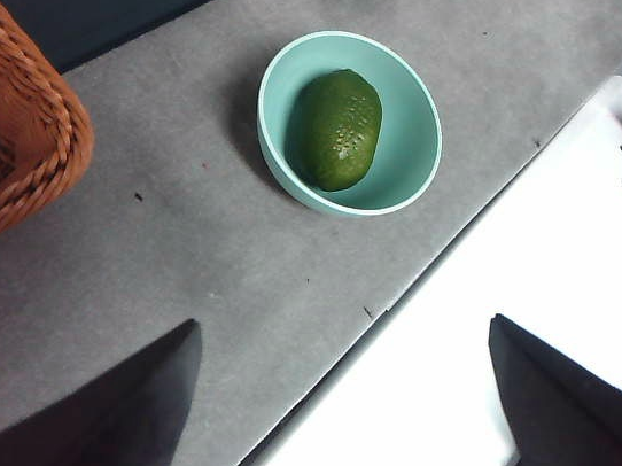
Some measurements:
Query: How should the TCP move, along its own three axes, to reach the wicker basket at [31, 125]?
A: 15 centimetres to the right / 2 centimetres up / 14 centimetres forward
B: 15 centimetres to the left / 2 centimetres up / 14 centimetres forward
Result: B: 15 centimetres to the left / 2 centimetres up / 14 centimetres forward
